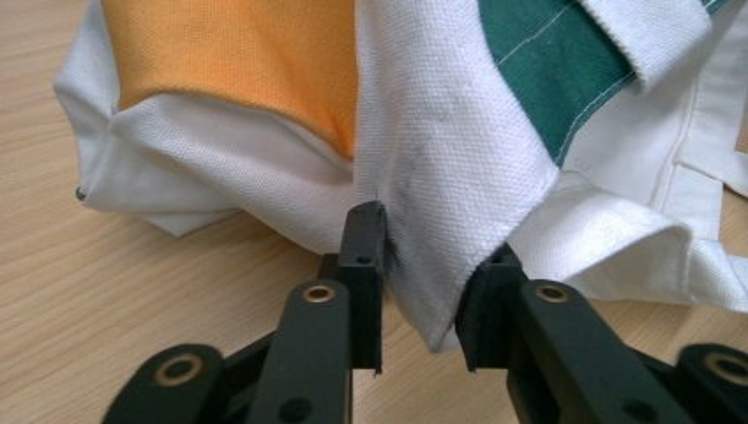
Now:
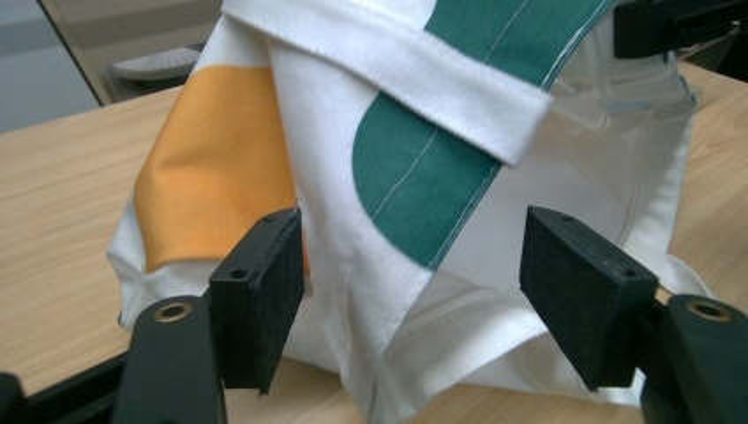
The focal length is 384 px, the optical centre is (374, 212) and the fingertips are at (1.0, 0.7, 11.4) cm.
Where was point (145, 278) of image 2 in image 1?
[117, 117]
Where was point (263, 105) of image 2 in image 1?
out of view
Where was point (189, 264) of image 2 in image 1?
[191, 101]
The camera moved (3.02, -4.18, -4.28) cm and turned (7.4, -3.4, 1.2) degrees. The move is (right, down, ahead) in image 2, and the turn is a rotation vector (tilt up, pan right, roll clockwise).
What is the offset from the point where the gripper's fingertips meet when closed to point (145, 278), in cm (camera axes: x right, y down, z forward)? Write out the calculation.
In image 1: (117, 117)
Lens distortion: small
Corrected for the turn = (117, 117) rotated by (-7.4, 3.4, -1.2) degrees = (153, 176)
Parallax in y = 176 - 278 = -102 px
Pixels from centre = 176 - 212 = -36 px
Depth = (focal length × move down - pixels from centre × move ahead) / parallax = (384 × (-4.18) - (-36) × (-4.28)) / (-102) = (-1605.12 - 154.08) / (-102) = -1759.2 / (-102) = 17.2 cm
Right of the camera = (x - centre x) × depth / focal length = (145 - 374) × 17.2 / 384 = -10.3 cm
Down from the camera = (y - centre y) × depth / focal length = (278 - 212) × 17.2 / 384 = 3.0 cm
Offset = (right, down, depth) - fingertips = (-10.3, 3.0, 17.2) - (1.0, 0.7, 11.4) = (-11.3, 2.3, 5.8) cm
Between the fingers? no
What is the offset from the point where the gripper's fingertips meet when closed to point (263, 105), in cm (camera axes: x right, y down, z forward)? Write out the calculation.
In image 1: out of view, so can't triangulate
Estimated depth ≈ 18.7 cm
Right of the camera = (x - centre x) × depth / focal length = (263 - 374) × 18.7 / 384 = -5.4 cm
Down from the camera = (y - centre y) × depth / focal length = (105 - 212) × 18.7 / 384 = -5.2 cm
Offset = (right, down, depth) - fingertips = (-5.4, -5.2, 18.7) - (1.0, 0.7, 11.4) = (-6.4, -5.9, 7.3) cm
Between the fingers? no
